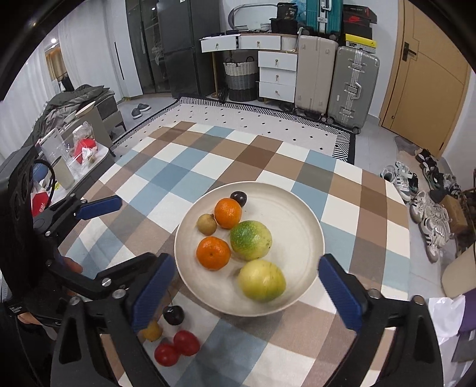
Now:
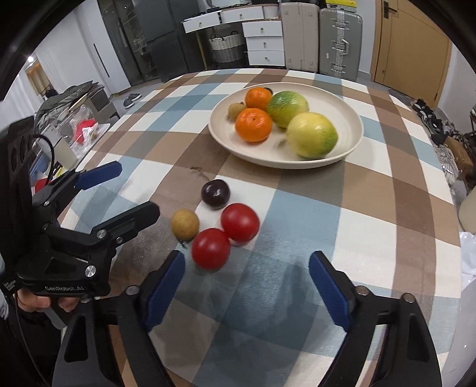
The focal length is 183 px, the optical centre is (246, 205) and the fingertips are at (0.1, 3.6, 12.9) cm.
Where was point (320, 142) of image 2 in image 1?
[266, 294]
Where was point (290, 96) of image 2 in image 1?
[254, 228]
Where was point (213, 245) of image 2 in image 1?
[166, 357]
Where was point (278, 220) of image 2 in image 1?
[215, 344]
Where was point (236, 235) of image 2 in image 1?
[182, 351]
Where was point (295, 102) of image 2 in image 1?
[257, 238]
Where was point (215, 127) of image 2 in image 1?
[180, 242]
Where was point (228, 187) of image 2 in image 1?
[183, 312]
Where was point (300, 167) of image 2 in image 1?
[241, 315]
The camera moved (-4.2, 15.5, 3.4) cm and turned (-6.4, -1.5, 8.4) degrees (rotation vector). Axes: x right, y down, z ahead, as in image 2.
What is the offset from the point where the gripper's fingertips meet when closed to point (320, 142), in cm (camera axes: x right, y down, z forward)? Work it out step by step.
Match in image 1: (266, 294)
Lens distortion: too large to triangulate
Depth ≈ 17.9 cm
Right of the camera ≈ 8.1 cm
Down from the camera ≈ -6.9 cm
From the fingertips = (right, down, depth) − fingertips = (8.1, -6.9, 17.9) − (0.1, 3.6, 12.9) = (8.0, -10.5, 5.0) cm
Would closing now pinch that exact spot? no
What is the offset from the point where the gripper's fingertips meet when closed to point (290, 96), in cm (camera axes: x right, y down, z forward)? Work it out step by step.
Match in image 1: (254, 228)
Lens distortion: too large to triangulate
Depth ≈ 21.1 cm
Right of the camera ≈ 6.0 cm
Down from the camera ≈ -14.9 cm
From the fingertips = (right, down, depth) − fingertips = (6.0, -14.9, 21.1) − (0.1, 3.6, 12.9) = (5.9, -18.5, 8.2) cm
Would closing now pinch that exact spot? no
